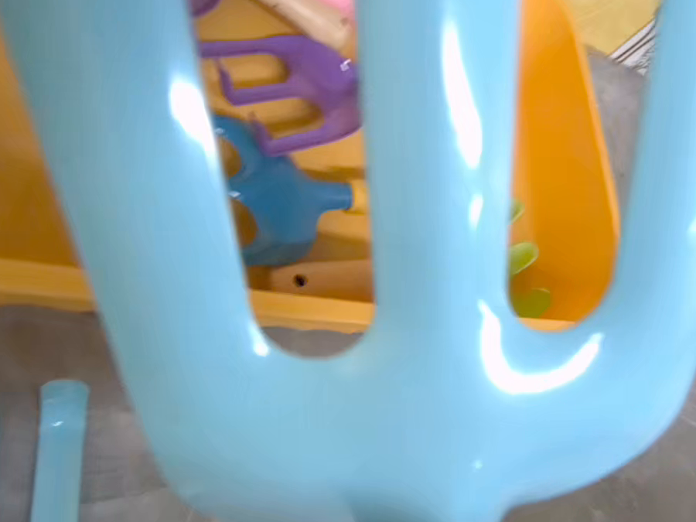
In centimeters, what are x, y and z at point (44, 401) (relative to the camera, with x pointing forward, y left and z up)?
(20.4, 10.8, -4.9)

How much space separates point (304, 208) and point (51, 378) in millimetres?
121

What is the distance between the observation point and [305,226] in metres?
0.260

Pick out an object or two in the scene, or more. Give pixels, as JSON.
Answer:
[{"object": "light blue three-tined hand rake", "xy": [407, 381]}]

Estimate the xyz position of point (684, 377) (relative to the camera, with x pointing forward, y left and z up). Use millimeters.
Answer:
(64, -46, -15)

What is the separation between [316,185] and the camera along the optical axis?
0.268 meters

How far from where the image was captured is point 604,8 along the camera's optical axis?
1.644 feet

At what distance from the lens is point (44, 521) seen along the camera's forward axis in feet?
0.619

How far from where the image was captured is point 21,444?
19.9 centimetres

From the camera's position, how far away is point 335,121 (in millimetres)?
296

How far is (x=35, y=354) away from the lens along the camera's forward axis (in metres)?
0.211

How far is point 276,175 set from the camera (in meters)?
0.259
